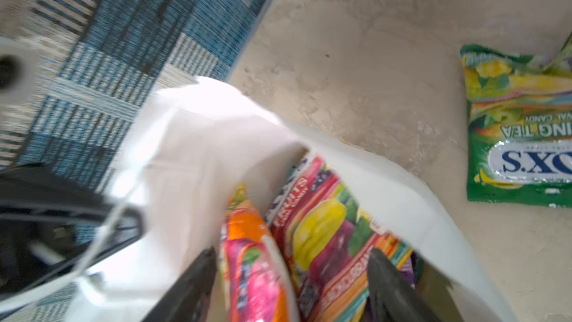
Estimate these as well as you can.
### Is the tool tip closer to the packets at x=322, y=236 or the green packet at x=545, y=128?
the packets

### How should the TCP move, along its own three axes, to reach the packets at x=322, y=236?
2.3 cm to the right, 4.6 cm down, 5.2 cm forward

